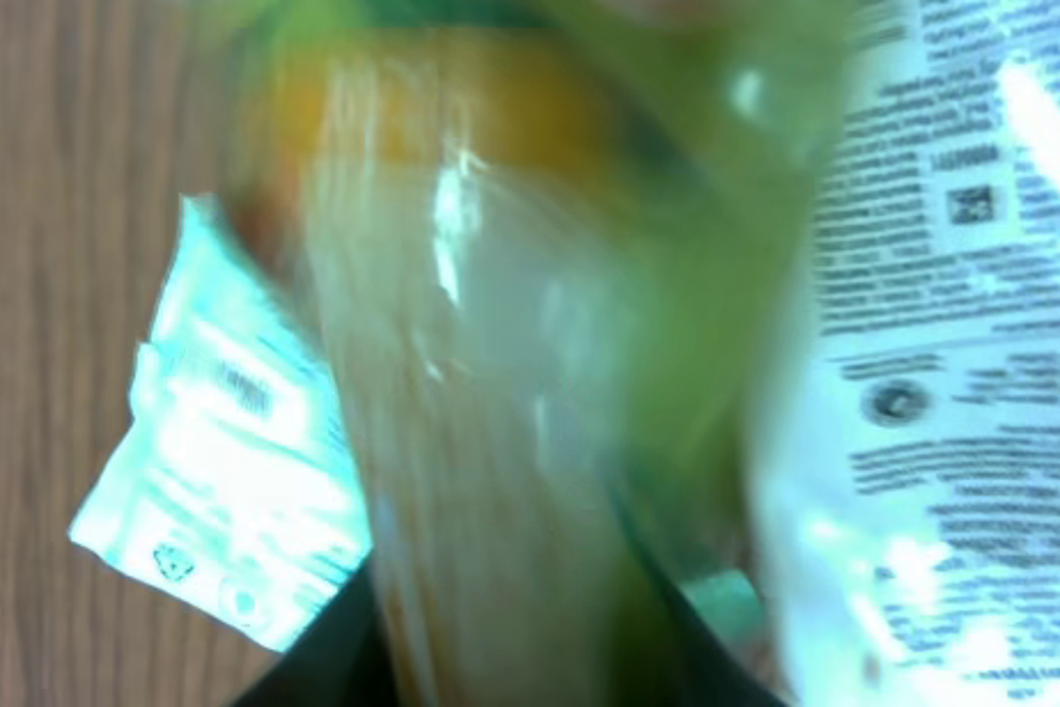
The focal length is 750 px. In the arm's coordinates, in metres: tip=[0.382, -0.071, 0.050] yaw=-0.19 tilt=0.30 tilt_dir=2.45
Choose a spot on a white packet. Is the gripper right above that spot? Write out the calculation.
White packet: at (994, 474)
Spot straight below the gripper: (585, 381)
Gap right in the image ≈ 0.063 m
Gap up in the image ≈ 0.007 m (measured in the arm's xy plane; from this camera angle, the point appears below the landing spot)
Image right, in the arm's axes = (cos(yaw), sin(yaw)) = (cos(-0.19), sin(-0.19)) = (0.982, -0.189)
Image up, in the arm's axes = (-sin(yaw), cos(yaw)) = (0.189, 0.982)
Move = gap right × image right + gap up × image up = 0.063 × (0.982, -0.189) + 0.007 × (0.189, 0.982) = (0.063, -0.005) m
Goal = tip + move = (0.382, -0.071) + (0.063, -0.005) = (0.445, -0.076) m
Length of the move = √(0.063² + (-0.005)²) = 0.063 m
Lined up (within 0.02 m)? 0.063 ≥ 0.02, so no
